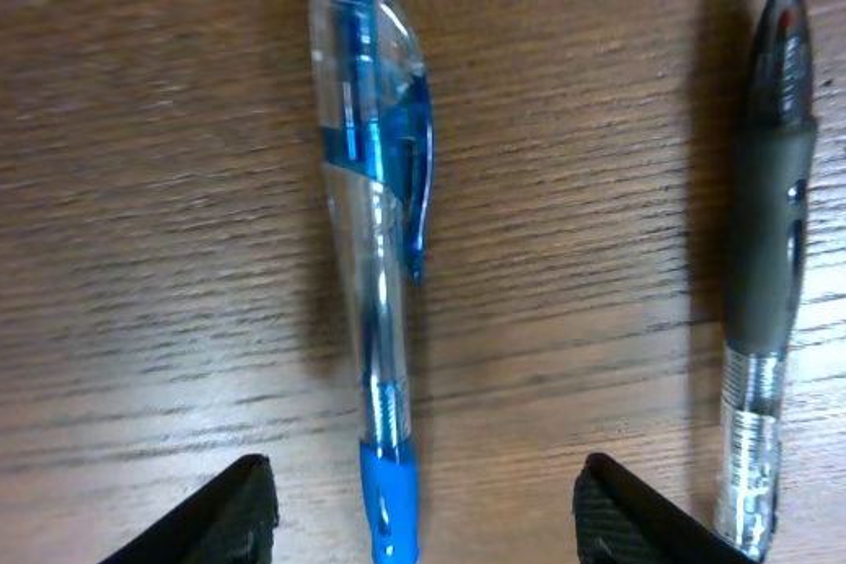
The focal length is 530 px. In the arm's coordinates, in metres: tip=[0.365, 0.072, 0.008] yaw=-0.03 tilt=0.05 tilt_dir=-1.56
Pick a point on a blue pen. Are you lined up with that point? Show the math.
Blue pen: pixel (370, 72)
Going straight down, the gripper lands at: (431, 414)
Gap right in the picture ~ -0.009 m
Gap up in the picture ~ 0.067 m
Picture right, in the arm's axes = (cos(yaw), sin(yaw)) = (cos(-0.03), sin(-0.03)) = (1.000, -0.030)
Picture up, in the arm's axes = (-sin(yaw), cos(yaw)) = (0.030, 1.000)
Move = gap right * picture right + gap up * picture up = -0.009 * (1.000, -0.030) + 0.067 * (0.030, 1.000) = (-0.007, 0.067) m
Goal = tip + move = (0.365, 0.072) + (-0.007, 0.067) = (0.358, 0.139) m
Length of the move = sqrt((-0.007)**2 + 0.067**2) = 0.067 m
Lined up (within 0.02 m)? 0.067 >= 0.02, so no
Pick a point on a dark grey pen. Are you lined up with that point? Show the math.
Dark grey pen: pixel (779, 124)
Going straight down, the gripper lands at: (431, 414)
Gap right in the picture ~ 0.049 m
Gap up in the picture ~ 0.061 m
Picture right, in the arm's axes = (cos(yaw), sin(yaw)) = (cos(-0.03), sin(-0.03)) = (1.000, -0.030)
Picture up, in the arm's axes = (-sin(yaw), cos(yaw)) = (0.030, 1.000)
Move = gap right * picture right + gap up * picture up = 0.049 * (1.000, -0.030) + 0.061 * (0.030, 1.000) = (0.051, 0.060) m
Goal = tip + move = (0.365, 0.072) + (0.051, 0.060) = (0.416, 0.132) m
Length of the move = sqrt(0.051**2 + 0.060**2) = 0.079 m
Lined up (within 0.02 m)? 0.079 >= 0.02, so no
